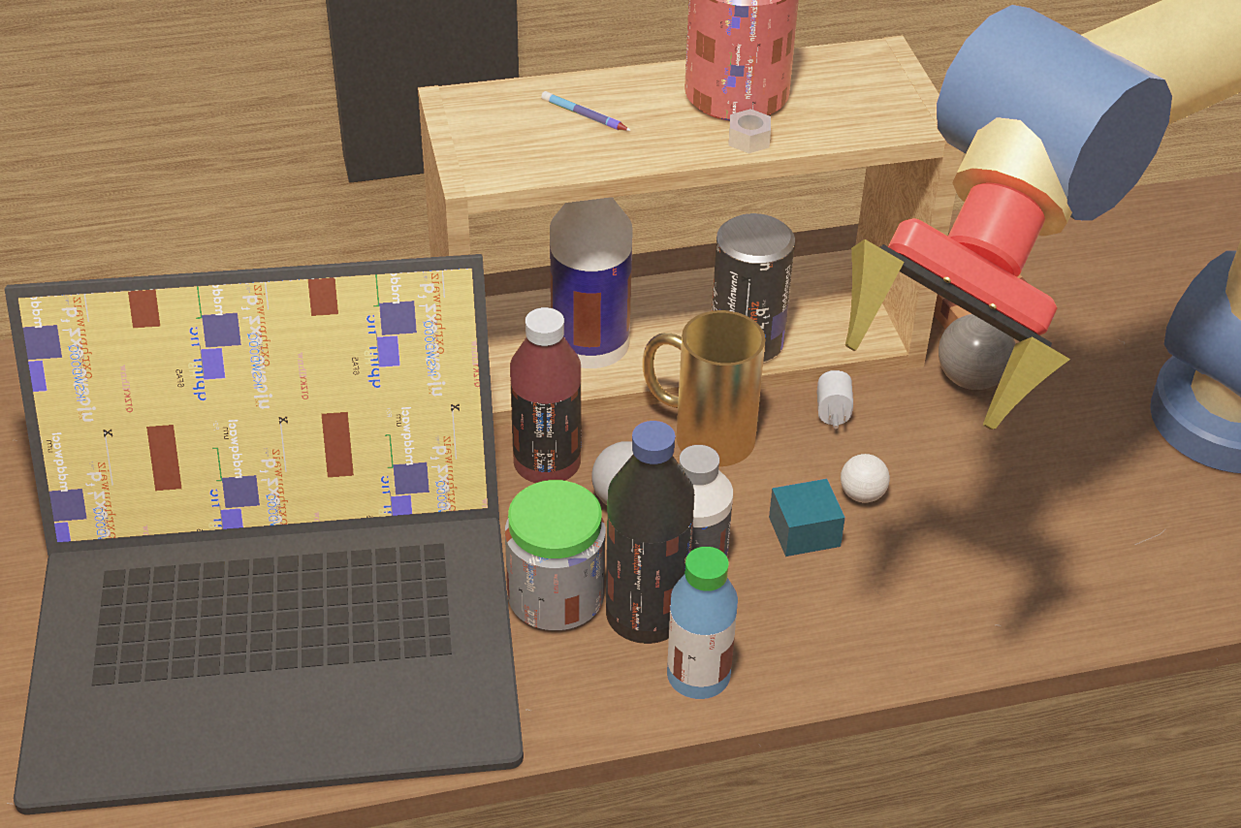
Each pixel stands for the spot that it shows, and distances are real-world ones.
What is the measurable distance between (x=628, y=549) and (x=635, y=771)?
6.41 inches

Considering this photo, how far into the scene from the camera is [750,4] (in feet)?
4.390

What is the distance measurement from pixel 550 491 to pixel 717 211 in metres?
1.870

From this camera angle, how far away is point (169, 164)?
320.9 centimetres

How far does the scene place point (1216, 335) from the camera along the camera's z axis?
1436 mm

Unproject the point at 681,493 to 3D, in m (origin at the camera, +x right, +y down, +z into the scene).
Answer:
(0.043, 0.057, 1.257)

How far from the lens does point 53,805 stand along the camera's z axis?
1.222 m

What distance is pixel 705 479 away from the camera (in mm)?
1323

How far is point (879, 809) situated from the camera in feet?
7.360

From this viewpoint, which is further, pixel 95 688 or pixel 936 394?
pixel 936 394

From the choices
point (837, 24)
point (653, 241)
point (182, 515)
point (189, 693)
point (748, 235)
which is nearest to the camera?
point (189, 693)

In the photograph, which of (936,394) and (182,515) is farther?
(936,394)

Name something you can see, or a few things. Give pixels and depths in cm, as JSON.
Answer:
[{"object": "can", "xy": [755, 273], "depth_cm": 147.4}, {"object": "block", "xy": [807, 517], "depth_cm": 139.6}]

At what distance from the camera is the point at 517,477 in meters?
1.470

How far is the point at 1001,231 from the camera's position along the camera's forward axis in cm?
110.1

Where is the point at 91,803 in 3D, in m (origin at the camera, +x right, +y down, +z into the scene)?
(-0.367, 0.270, 1.225)

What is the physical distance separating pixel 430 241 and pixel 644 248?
1538 millimetres

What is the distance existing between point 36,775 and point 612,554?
1.425ft
